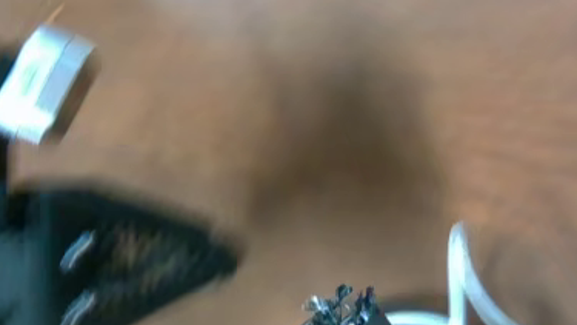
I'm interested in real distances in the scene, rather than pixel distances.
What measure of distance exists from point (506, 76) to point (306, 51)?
189 millimetres

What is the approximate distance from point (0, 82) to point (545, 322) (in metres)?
0.280

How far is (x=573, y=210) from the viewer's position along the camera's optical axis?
10.26 inches

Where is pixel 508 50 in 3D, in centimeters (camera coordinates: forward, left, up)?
(32.9, -15.0, 7.6)

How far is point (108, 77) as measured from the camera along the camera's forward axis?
26.13 inches

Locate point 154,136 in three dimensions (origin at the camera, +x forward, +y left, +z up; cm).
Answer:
(53.8, 13.9, 2.7)

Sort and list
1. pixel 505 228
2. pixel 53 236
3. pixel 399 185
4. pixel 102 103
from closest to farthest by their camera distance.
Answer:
1. pixel 53 236
2. pixel 505 228
3. pixel 399 185
4. pixel 102 103

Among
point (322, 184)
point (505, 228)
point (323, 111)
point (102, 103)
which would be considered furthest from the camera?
point (102, 103)

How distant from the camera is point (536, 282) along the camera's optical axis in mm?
256

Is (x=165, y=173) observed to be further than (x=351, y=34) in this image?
Yes

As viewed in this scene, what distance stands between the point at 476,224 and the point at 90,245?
211 mm

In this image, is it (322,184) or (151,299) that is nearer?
(151,299)

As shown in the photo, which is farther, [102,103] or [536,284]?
[102,103]

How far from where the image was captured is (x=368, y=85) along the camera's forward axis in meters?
0.391

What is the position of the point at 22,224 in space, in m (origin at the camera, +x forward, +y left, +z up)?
(0.198, 0.101, -0.024)

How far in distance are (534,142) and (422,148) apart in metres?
0.073

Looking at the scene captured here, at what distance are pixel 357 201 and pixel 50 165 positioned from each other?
1.515ft

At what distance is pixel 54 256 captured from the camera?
0.591ft

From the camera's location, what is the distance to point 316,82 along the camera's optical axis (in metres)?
0.428

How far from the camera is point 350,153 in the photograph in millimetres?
373

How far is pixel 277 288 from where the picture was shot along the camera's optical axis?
358mm

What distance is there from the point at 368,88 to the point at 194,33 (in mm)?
272

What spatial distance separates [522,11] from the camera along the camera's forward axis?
1.098 ft
